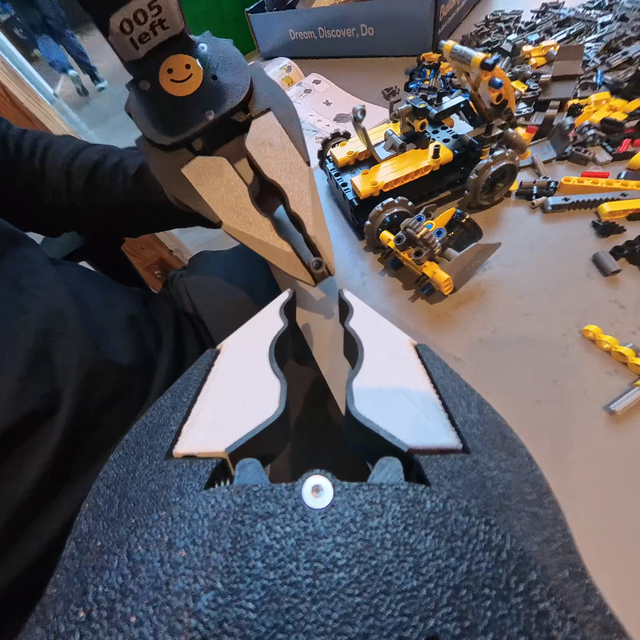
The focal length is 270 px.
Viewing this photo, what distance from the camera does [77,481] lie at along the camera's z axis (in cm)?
17.1

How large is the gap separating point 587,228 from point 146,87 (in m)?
0.295

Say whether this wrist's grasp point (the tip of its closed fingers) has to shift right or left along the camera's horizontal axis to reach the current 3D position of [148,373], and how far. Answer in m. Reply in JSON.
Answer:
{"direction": "left", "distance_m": 0.143}

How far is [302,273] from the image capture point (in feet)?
0.517

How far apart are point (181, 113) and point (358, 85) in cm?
31.3

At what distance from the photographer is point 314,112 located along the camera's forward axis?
343mm

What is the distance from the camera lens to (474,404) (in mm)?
74

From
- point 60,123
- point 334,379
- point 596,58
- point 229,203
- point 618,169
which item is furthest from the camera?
point 60,123

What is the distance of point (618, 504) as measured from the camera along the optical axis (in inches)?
4.67

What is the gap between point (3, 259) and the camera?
0.204 meters

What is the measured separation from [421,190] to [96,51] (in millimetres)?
6375

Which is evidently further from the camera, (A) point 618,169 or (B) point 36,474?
(A) point 618,169

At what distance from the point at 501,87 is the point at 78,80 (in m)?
5.216

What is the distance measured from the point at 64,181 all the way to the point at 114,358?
0.693ft

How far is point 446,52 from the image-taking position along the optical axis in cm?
18.8

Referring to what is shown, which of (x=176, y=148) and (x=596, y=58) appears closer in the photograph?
(x=176, y=148)

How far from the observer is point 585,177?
0.642 feet

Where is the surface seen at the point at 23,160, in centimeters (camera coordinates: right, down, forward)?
(-29.7, -15.9, 26.9)

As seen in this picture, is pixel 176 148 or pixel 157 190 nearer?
pixel 176 148

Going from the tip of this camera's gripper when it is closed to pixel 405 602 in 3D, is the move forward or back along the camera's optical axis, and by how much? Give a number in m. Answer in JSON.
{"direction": "back", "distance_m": 0.114}

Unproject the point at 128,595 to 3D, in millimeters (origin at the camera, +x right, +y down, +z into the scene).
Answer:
(-28, 40, 39)

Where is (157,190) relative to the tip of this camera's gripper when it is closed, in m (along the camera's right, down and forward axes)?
(-0.163, -0.116, 0.116)

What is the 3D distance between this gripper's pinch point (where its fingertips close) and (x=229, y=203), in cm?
7.4

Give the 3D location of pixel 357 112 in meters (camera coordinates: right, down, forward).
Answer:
(0.026, -0.143, 0.184)

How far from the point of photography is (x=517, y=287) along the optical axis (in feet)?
0.579

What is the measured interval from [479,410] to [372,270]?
152 mm

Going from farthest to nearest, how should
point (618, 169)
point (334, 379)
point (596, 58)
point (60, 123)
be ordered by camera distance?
point (60, 123) > point (596, 58) > point (618, 169) > point (334, 379)
